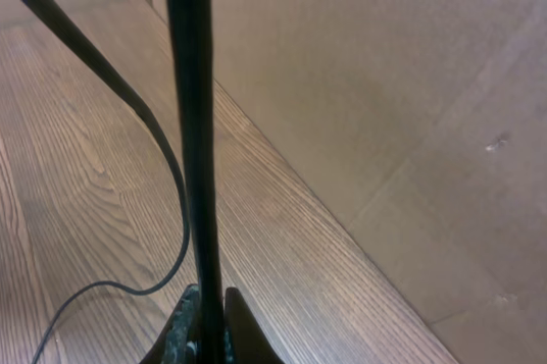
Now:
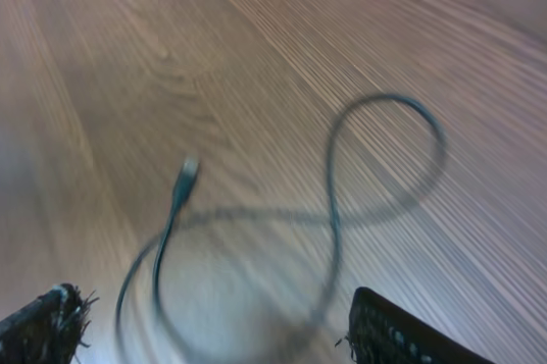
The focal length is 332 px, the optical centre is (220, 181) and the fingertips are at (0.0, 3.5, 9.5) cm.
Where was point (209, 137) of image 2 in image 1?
[124, 236]
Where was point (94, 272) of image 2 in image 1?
[12, 339]
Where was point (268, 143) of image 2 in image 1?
[165, 246]
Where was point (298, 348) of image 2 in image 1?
out of view
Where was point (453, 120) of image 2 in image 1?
[277, 245]
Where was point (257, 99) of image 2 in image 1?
[162, 214]
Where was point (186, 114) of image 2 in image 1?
[110, 217]
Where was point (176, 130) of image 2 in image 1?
[100, 227]
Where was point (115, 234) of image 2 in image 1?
[37, 306]
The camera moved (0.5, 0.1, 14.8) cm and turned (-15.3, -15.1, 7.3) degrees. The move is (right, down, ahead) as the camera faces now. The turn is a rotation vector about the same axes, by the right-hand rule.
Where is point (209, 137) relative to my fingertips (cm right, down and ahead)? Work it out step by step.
Same point in image 1: (124, 236)
Lens distortion: small
Without the rotation = (124, 236) rotated by (15.3, 15.1, -7.3) degrees = (217, 152)
Parallax in y = 152 - 137 = 15 px
Pixels from centre = 152 - 181 = -29 px
Depth = (focal length × move down - pixels from centre × move ahead) / parallax = (332 × 0.1 - (-29) × 14.8) / 15 = (33.2 - (-429.2)) / 15 = 462.4 / 15 = 30.8 cm
Right of the camera = (x - centre x) × depth / focal length = (209 - 220) × 30.8 / 332 = -1.0 cm
Down from the camera = (y - centre y) × depth / focal length = (137 - 181) × 30.8 / 332 = -4.1 cm
Offset = (right, down, depth) - fingertips = (-1.0, -4.1, 30.8) - (0.0, 3.5, 9.5) = (-1.0, -7.6, 21.3) cm
Between the fingers? no
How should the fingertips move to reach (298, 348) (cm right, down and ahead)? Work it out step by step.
Same point in image 1: out of view, so can't triangulate
Depth ≈ 23.8 cm
Right of the camera = (x - centre x) × depth / focal length = (298 - 220) × 23.8 / 332 = 5.6 cm
Down from the camera = (y - centre y) × depth / focal length = (348 - 181) × 23.8 / 332 = 12.0 cm
Offset = (right, down, depth) - fingertips = (5.6, 12.0, 23.8) - (0.0, 3.5, 9.5) = (5.6, 8.5, 14.3) cm
Between the fingers? no
